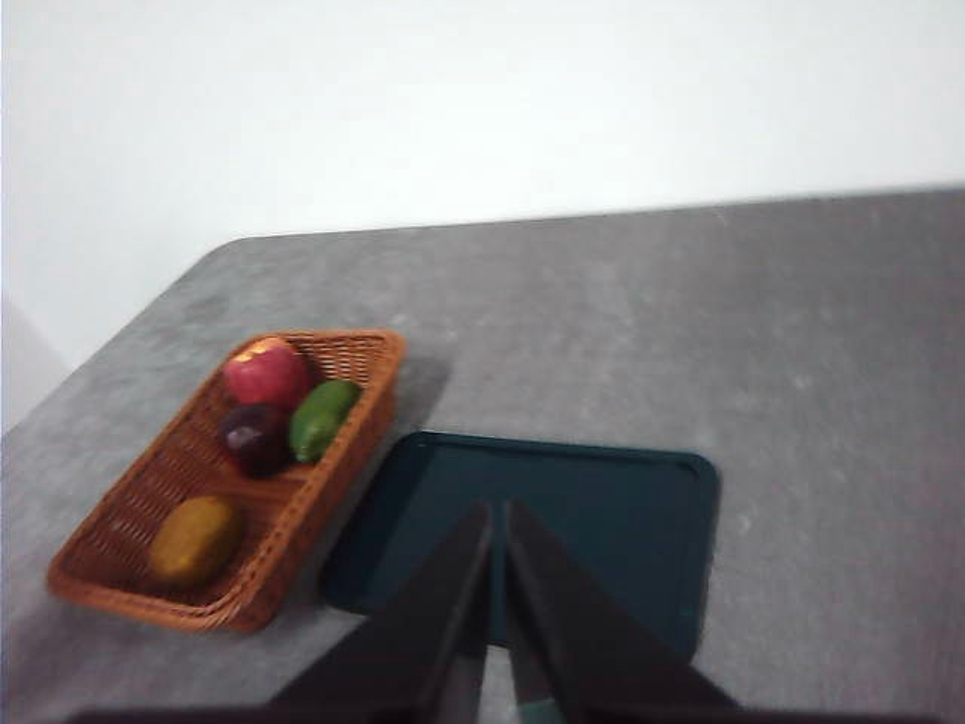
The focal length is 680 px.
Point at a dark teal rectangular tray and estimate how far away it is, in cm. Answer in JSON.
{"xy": [631, 513], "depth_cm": 47.0}
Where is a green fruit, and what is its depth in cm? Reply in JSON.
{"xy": [320, 415], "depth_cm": 55.7}
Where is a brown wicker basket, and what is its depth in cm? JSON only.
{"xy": [98, 569], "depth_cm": 52.5}
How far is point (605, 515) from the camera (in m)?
0.475
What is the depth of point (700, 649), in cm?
39.2
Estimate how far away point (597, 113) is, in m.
0.735
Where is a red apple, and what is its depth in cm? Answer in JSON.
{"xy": [269, 373], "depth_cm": 60.7}
